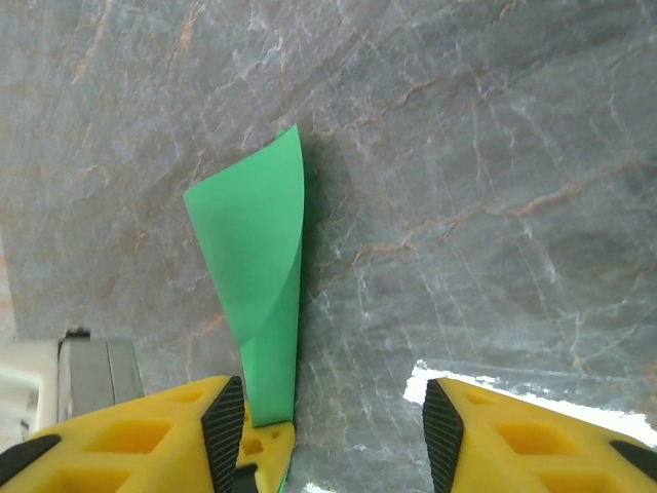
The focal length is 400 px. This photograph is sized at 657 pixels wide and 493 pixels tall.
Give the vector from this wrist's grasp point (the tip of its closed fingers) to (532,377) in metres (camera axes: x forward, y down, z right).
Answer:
(0.046, 0.012, 0.069)

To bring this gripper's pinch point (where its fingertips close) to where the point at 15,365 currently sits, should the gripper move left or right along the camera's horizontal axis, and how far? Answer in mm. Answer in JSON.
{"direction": "left", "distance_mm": 107}

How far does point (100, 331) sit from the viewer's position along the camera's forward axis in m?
0.388

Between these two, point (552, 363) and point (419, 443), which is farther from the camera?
point (419, 443)

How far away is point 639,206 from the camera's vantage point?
11.4 centimetres

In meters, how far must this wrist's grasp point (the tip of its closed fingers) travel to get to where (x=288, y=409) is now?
0.137

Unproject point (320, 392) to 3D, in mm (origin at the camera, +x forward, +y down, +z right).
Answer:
(205, 77, -6)

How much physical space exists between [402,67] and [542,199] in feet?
0.238

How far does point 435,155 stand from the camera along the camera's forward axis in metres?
0.151

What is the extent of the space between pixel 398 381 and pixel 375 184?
3.38 inches

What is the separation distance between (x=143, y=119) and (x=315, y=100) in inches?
6.52

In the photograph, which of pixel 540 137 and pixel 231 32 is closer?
pixel 540 137

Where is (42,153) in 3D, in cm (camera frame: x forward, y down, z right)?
(43.3, -9.8, -31.6)

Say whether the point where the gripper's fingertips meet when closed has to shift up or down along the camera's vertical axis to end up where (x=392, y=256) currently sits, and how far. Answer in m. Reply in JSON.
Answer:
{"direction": "up", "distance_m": 0.030}

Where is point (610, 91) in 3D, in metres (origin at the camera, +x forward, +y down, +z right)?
(0.115, -0.044, 0.081)

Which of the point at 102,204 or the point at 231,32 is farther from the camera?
the point at 102,204

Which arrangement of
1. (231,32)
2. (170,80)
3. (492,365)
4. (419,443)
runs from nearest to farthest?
(492,365) → (419,443) → (231,32) → (170,80)

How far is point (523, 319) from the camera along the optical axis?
0.139m

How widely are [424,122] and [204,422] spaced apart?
0.127m

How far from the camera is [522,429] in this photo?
69mm

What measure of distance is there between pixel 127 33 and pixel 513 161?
285 millimetres

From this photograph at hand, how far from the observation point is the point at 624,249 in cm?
11.8

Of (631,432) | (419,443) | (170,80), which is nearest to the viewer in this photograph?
(631,432)

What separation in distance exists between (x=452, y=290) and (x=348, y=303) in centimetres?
5.2

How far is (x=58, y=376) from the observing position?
132 millimetres

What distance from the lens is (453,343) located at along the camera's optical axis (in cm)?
15.6

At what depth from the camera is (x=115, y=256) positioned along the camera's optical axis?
34.4 cm
